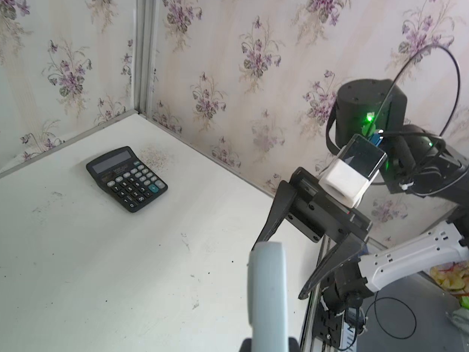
<question>The black desk calculator should sit in the middle of the final image. Trimming is not allowed, only adding canvas: which side, left or right? Format: JSON</question>
<answer>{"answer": "left"}</answer>
<question>Laying a cloth over one half of the frame, left or right, which half leaves the black desk calculator covered? Format: JSON</question>
<answer>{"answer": "left"}</answer>
